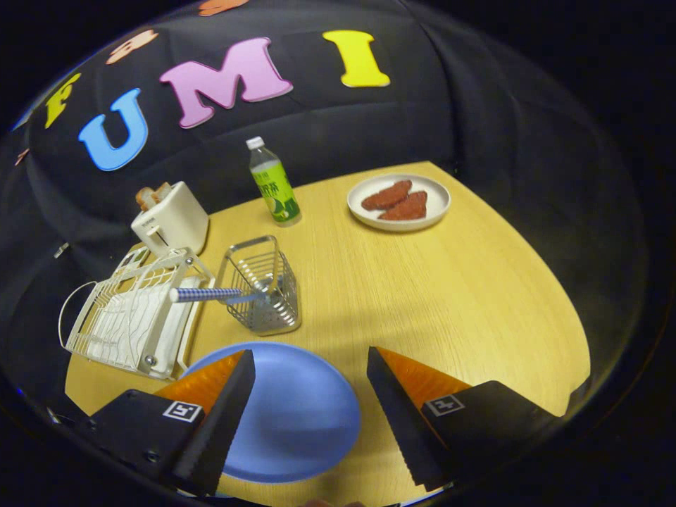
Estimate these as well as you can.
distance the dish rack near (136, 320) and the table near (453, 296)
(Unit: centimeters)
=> About 59.4 cm
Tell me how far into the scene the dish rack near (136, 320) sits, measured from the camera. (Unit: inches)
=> About 13.2 in
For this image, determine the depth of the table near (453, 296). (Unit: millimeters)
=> About 266 mm
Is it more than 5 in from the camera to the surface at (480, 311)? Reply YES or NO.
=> YES
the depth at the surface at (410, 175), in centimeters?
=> About 49.1 cm
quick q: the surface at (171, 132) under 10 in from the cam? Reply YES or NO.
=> NO
